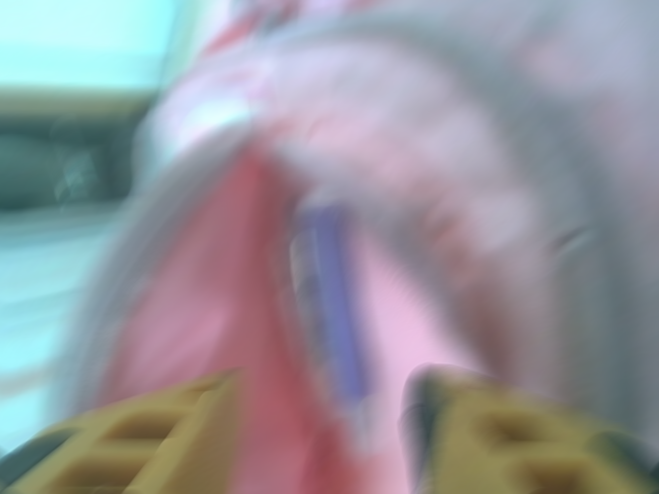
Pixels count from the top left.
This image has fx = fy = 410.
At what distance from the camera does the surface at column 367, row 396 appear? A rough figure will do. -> 7 inches
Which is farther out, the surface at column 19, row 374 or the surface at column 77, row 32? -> the surface at column 19, row 374
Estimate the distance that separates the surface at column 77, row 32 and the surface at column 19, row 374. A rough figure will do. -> 19 inches
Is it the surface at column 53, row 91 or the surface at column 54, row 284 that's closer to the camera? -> the surface at column 53, row 91
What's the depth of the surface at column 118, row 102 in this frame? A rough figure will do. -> 25 inches
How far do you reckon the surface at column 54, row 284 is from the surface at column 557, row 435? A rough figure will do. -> 30 inches
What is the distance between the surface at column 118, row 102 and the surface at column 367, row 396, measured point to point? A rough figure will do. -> 25 inches
